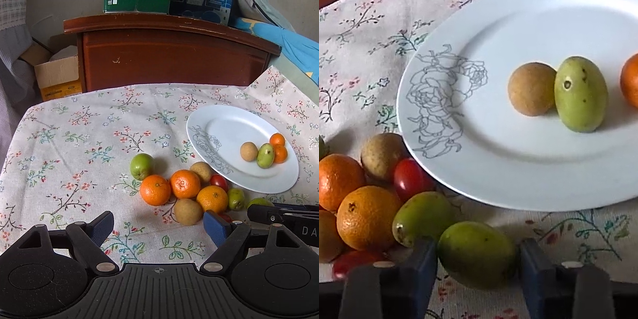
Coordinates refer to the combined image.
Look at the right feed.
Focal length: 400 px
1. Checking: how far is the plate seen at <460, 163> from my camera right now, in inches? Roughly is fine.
approximately 8 inches
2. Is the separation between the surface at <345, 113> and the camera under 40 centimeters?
yes
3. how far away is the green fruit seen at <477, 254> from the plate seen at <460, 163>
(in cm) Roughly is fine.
approximately 7 centimeters
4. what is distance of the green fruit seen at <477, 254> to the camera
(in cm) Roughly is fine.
approximately 14 centimeters
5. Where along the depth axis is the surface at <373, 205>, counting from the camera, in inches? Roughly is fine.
approximately 7 inches
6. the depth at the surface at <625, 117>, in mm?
approximately 197 millimeters
